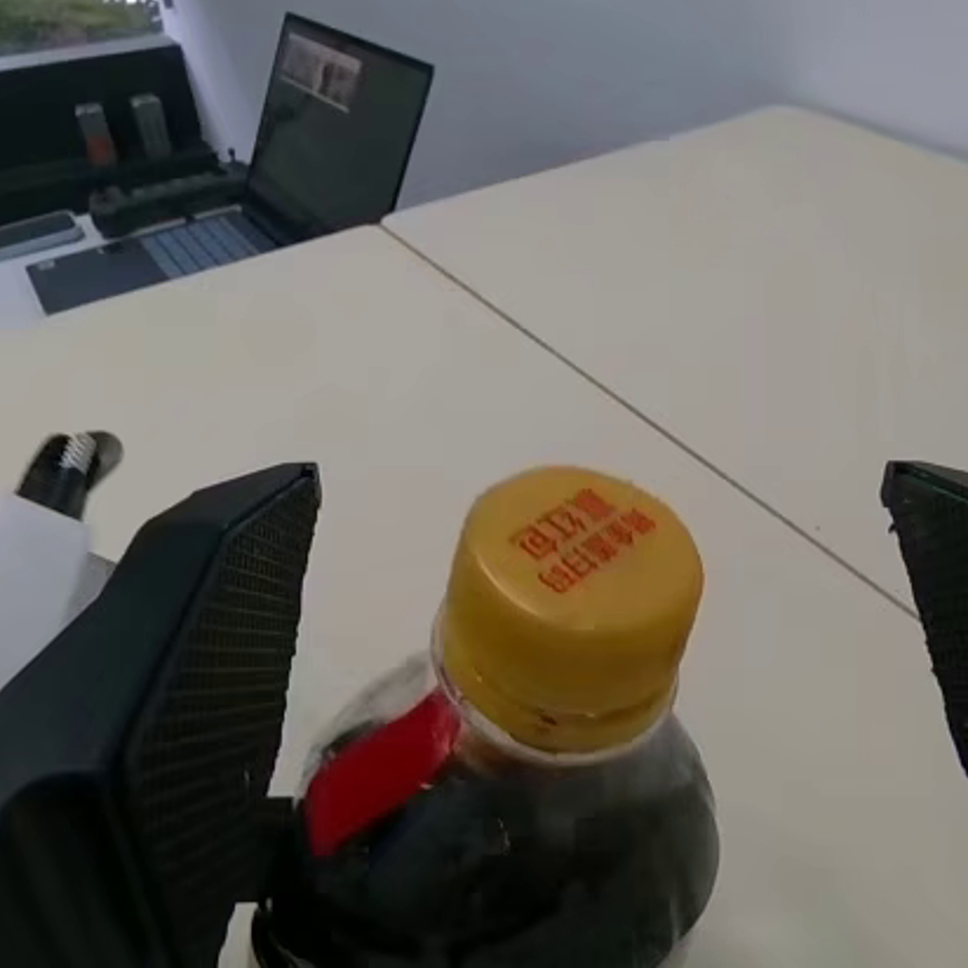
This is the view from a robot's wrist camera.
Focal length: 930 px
[INFO] the laptop at (344, 104) to the orange-yellow cap at (574, 590) straight line: 87.0 centimetres
[INFO] the orange-yellow cap at (574, 590) real width: 2.7 centimetres
[INFO] the laptop at (344, 104) or the orange-yellow cap at (574, 590) in front: the orange-yellow cap
